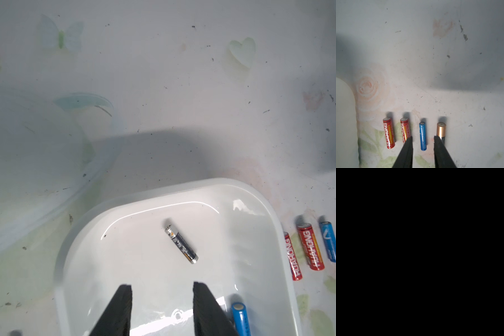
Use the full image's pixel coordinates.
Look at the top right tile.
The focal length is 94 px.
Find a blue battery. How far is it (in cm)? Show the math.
Location: (422, 131)
Opposite edges: (422, 121), (423, 150)
Apparent size = √((423 − 422)² + (150 − 121)²) = 29 px
Real size ≈ 4.6 cm
Distance from the camera = focal length × real size ÷ apparent size = 94 × 4.6 ÷ 29 = 14.9 cm
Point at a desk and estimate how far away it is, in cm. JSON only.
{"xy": [474, 72], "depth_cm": 13.9}
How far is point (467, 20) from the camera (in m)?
0.131
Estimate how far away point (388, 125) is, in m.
0.156
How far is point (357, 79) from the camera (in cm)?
16.4
